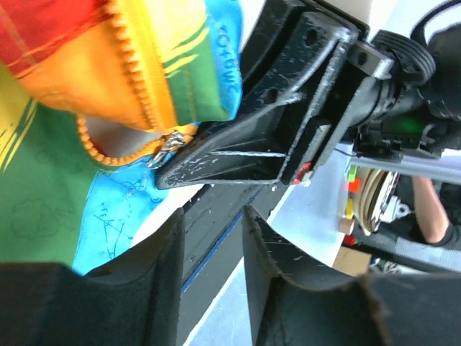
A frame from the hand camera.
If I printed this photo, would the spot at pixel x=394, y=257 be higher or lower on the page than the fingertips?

The spot at pixel x=394, y=257 is lower in the photo.

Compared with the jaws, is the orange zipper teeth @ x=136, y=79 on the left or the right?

Left, no doubt.

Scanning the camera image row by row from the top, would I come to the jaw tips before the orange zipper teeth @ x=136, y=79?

No.

